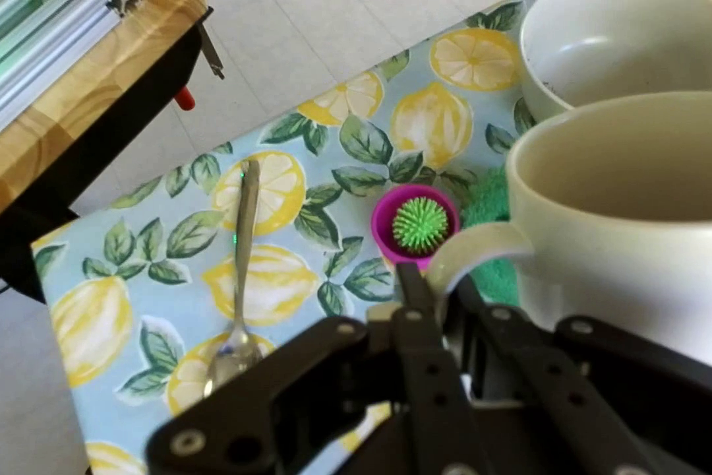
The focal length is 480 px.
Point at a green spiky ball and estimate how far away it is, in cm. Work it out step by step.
Pixel: (420, 221)
Edges: (420, 197), (420, 254)
Size in pixels = 254 - 197 = 57 px
True size ~ 4.0 cm
Depth = focal length * true size / size in pixels = 480 * 4.0 / 57 = 33.7 cm
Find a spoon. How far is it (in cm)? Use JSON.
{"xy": [238, 353], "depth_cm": 31.9}
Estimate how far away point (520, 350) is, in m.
0.104
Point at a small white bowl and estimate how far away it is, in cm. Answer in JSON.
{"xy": [608, 48], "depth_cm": 39.4}
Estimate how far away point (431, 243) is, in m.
0.325
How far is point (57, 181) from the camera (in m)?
0.475
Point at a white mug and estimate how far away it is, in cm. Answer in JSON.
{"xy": [631, 238], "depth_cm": 11.2}
